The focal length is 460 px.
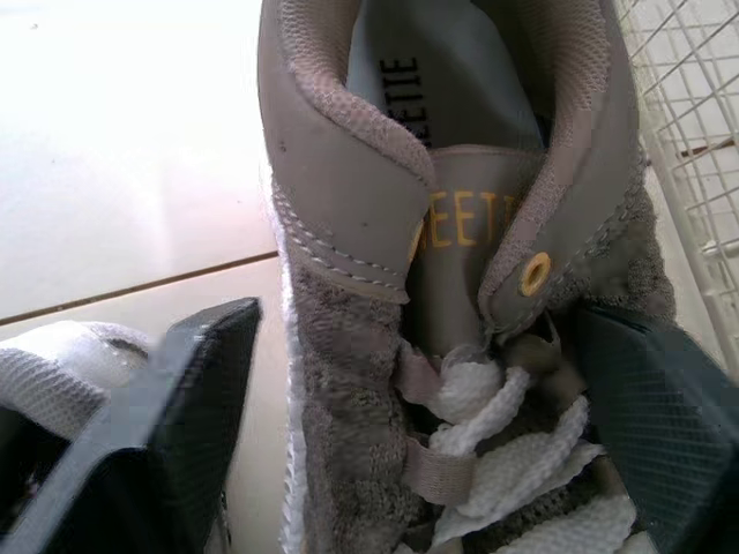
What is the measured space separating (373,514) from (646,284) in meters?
0.072

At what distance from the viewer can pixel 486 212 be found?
0.082 meters

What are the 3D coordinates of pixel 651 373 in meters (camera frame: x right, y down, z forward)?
(0.042, 0.015, 0.070)

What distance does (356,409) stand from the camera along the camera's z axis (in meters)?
0.081

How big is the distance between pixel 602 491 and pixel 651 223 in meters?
0.054

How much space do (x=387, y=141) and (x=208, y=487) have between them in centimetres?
6.2

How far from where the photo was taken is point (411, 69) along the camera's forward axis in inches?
4.01

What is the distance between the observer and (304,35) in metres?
0.075

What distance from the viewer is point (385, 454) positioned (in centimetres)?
8.0

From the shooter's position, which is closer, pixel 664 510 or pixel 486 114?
pixel 664 510

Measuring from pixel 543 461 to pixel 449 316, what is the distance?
0.031m

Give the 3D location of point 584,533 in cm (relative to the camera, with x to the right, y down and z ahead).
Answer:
(3.7, 4.7, 8.1)

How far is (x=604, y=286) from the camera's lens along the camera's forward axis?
9.4 cm

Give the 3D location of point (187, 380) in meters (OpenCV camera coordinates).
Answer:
(-0.028, 0.016, 0.067)

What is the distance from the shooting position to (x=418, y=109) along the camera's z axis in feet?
0.321

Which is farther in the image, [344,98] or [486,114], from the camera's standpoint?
[486,114]

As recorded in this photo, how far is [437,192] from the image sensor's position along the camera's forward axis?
8.3cm

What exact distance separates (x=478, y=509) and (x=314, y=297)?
0.047 meters

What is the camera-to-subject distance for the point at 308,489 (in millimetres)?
79

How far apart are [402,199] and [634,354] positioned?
0.149 ft
